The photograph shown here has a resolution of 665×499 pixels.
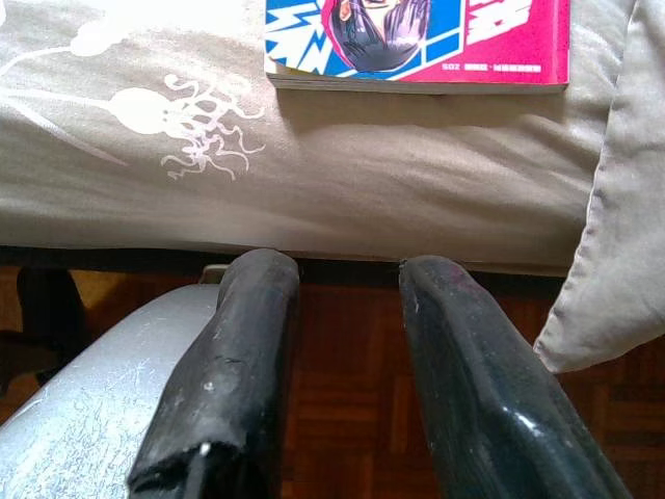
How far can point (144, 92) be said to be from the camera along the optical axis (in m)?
0.206

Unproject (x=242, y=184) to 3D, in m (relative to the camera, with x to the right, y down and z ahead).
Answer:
(-0.047, -0.033, 0.225)

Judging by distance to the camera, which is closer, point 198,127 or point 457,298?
point 457,298

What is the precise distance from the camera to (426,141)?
8.40 inches

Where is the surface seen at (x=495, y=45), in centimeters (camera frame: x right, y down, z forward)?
(8.1, -9.7, 20.0)

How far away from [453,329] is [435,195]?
173 mm

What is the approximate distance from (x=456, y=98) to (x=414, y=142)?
31 mm

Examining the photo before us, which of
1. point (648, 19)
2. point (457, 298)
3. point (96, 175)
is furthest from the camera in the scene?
point (96, 175)

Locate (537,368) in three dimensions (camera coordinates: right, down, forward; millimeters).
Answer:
(30, 18, 59)

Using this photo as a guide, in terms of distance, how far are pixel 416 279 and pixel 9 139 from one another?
228 millimetres

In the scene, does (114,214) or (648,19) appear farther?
(114,214)

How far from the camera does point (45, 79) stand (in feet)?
0.669

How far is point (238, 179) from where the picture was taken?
223mm

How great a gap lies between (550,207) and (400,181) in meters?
0.085

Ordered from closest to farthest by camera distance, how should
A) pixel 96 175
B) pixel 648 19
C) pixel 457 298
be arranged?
pixel 457 298 → pixel 648 19 → pixel 96 175

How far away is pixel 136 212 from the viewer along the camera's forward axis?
0.786 ft

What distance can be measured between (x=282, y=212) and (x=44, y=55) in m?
0.139

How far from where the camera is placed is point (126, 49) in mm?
203

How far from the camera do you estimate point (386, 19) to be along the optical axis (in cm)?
20.0

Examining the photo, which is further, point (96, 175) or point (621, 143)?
point (96, 175)

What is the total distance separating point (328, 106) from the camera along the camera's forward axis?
8.20 inches

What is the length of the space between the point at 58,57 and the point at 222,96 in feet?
0.269

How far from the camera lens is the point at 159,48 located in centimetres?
20.4
